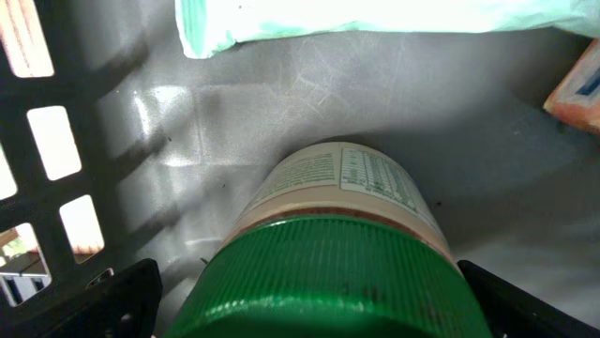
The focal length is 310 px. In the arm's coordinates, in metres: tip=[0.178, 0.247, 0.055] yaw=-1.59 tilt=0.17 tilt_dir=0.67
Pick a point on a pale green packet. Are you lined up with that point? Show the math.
Pale green packet: at (217, 23)
Where the gripper would land: (309, 220)
Offset right in the image ≈ -0.029 m
Offset up in the image ≈ 0.075 m
Image right, in the arm's axes = (cos(yaw), sin(yaw)) = (cos(-1.59), sin(-1.59)) = (-0.019, -1.000)
Image up, in the arm's axes = (-sin(yaw), cos(yaw)) = (1.000, -0.019)
Move = offset right × image right + offset up × image up = -0.029 × (-0.019, -1.000) + 0.075 × (1.000, -0.019) = (0.076, 0.028) m
Target = tip + move = (0.178, 0.247) + (0.076, 0.028) = (0.254, 0.275) m
Distance to move = √(0.076² + 0.028²) = 0.081 m
Lined up (within 0.02 m)? 0.081 ≥ 0.02, so no
